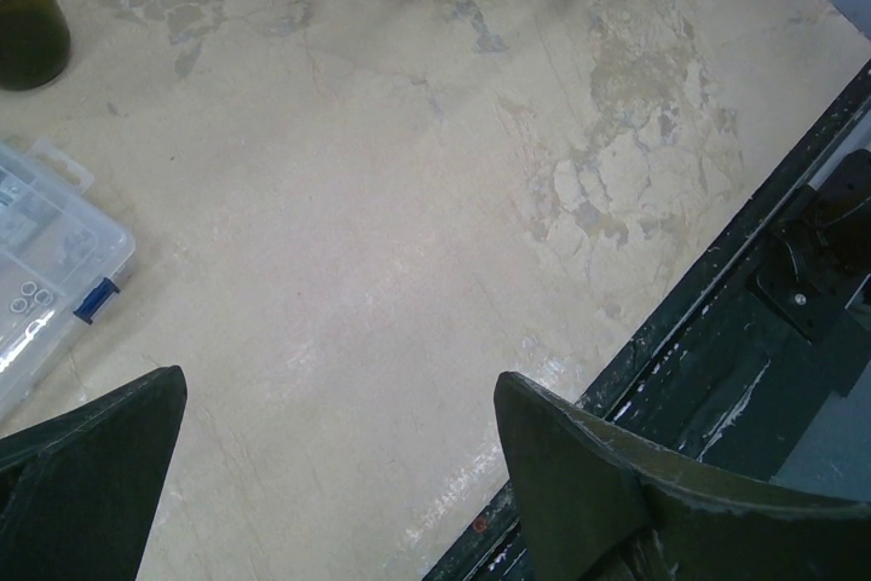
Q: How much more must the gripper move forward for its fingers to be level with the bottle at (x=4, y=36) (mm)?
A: 238 mm
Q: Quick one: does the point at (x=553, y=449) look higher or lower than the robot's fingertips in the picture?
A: lower
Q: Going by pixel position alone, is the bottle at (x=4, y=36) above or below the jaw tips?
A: above
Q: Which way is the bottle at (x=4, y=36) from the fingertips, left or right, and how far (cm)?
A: left by 20.8 cm
